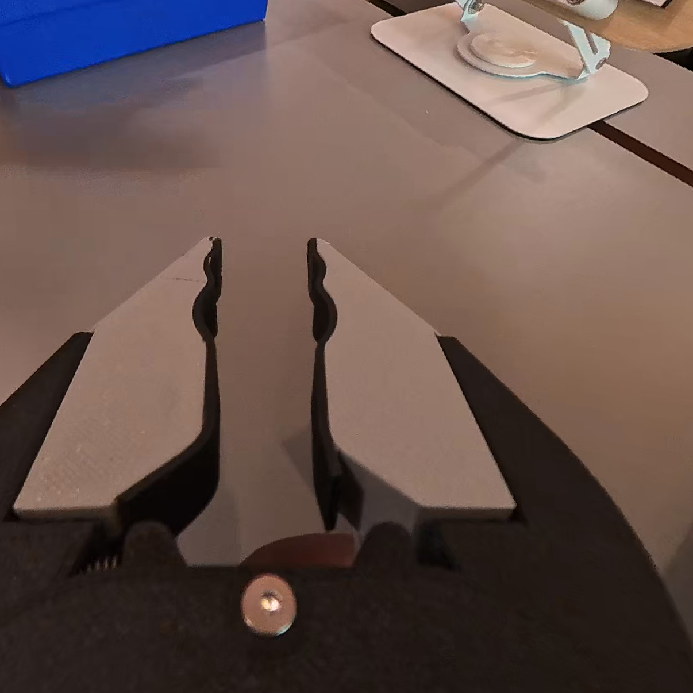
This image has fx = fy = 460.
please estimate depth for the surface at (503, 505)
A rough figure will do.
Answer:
7 centimetres.
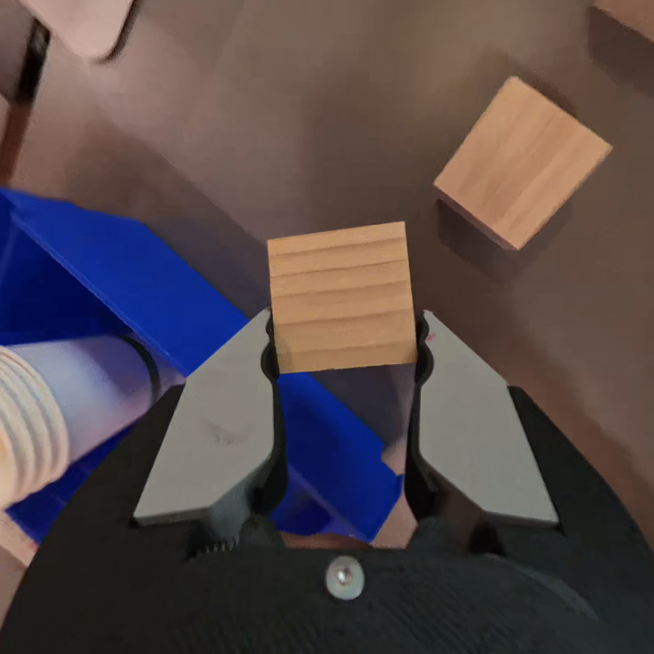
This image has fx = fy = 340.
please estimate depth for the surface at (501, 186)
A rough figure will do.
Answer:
15 centimetres.
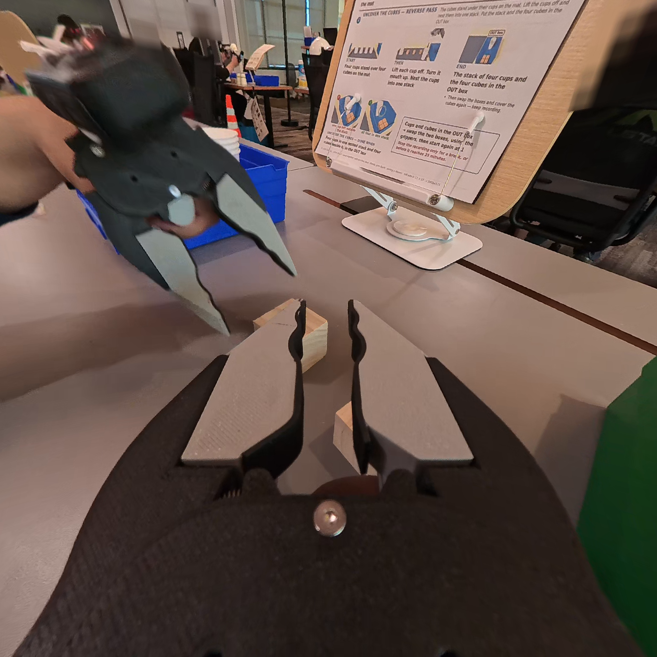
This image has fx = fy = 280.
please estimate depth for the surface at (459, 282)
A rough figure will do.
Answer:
40 centimetres.
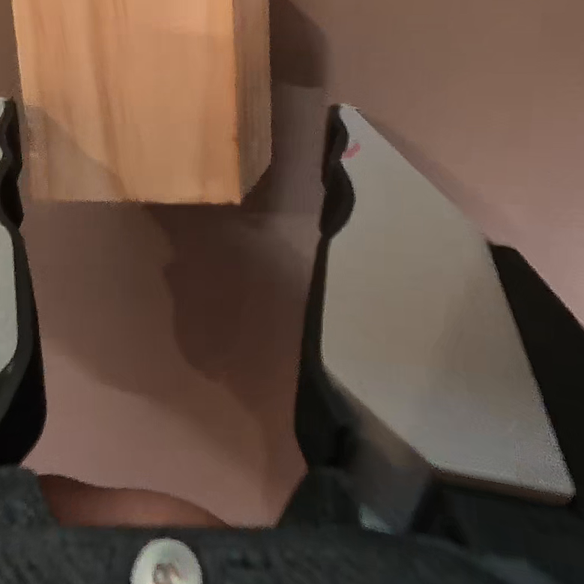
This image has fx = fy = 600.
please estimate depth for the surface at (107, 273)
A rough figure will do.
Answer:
19 centimetres.
